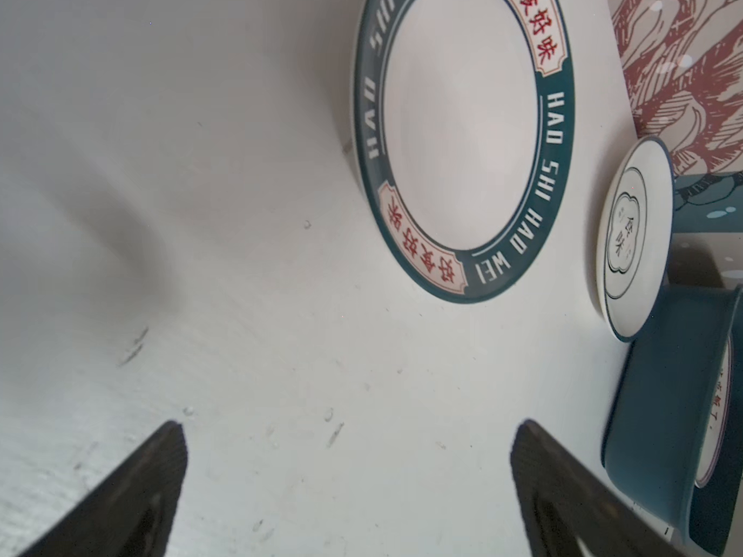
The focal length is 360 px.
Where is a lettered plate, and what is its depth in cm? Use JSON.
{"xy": [635, 232], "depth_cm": 36.5}
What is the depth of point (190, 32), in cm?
11.9
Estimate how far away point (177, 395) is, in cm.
12.7
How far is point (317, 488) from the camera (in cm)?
16.8
